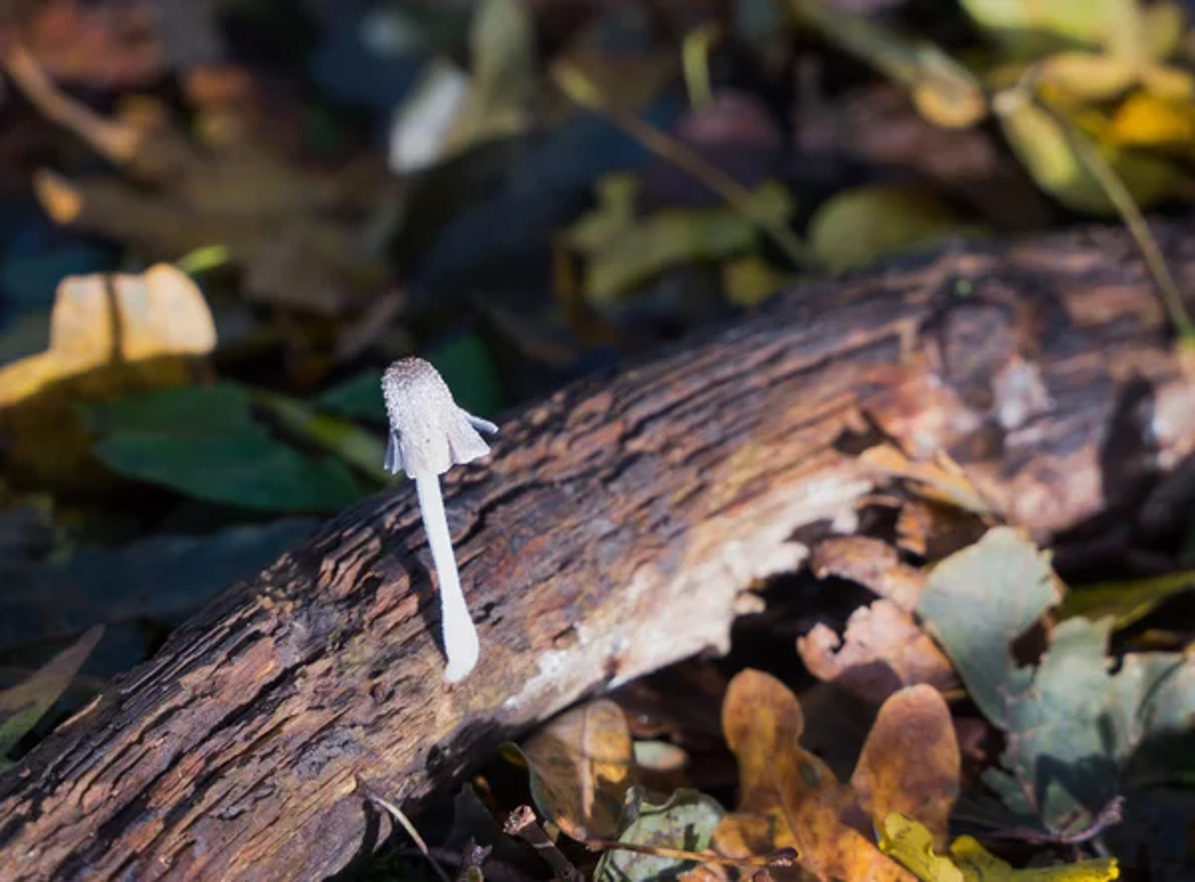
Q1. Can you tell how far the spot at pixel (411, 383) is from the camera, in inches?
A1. 12.3

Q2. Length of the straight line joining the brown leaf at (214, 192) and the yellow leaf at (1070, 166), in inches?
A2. 9.7

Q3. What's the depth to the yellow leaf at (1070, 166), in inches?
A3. 17.6

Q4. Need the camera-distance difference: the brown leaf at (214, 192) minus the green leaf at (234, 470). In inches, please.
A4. 5.0

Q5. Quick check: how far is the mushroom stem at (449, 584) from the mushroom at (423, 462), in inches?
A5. 0.9

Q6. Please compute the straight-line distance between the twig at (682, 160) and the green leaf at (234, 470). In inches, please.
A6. 6.3

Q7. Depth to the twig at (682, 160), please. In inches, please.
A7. 19.1

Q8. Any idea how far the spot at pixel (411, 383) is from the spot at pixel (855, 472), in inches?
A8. 4.2

